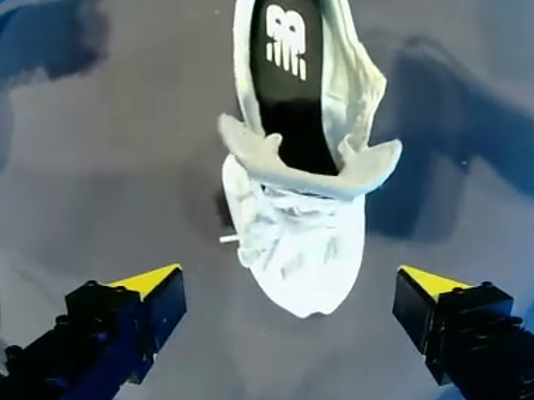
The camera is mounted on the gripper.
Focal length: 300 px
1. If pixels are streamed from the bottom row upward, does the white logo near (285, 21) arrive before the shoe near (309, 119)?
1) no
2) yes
1
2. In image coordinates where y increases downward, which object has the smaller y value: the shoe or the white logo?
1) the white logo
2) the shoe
1
